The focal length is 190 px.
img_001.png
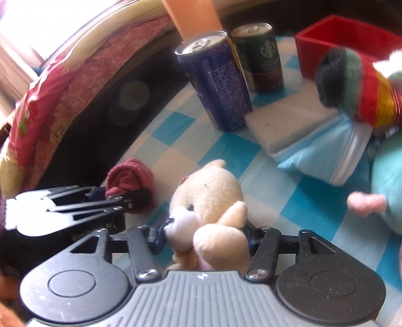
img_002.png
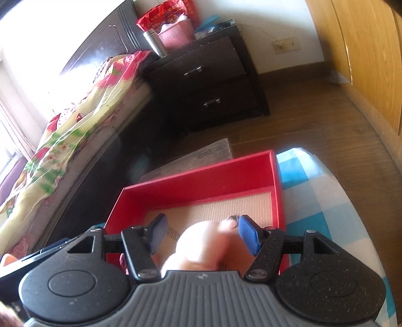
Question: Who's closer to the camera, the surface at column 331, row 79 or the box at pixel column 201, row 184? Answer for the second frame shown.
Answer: the box at pixel column 201, row 184

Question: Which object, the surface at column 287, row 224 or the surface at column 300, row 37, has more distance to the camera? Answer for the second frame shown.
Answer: the surface at column 300, row 37

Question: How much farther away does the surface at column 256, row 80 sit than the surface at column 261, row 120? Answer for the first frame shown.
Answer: approximately 0.034 m

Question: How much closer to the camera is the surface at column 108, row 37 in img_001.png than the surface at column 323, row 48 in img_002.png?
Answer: 0.429 m

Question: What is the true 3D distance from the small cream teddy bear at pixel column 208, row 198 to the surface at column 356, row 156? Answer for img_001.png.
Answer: approximately 0.107 m

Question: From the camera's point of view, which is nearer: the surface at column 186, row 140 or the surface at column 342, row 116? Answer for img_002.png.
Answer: the surface at column 342, row 116

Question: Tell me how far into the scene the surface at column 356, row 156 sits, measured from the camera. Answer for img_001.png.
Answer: approximately 0.097 m

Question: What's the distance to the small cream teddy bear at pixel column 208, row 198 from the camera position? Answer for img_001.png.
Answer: approximately 0.109 m

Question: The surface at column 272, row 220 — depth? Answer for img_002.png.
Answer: approximately 0.232 m

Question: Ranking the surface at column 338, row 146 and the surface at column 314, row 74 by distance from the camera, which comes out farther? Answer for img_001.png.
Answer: the surface at column 314, row 74

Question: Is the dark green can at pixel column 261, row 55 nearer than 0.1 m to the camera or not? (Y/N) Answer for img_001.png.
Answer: N

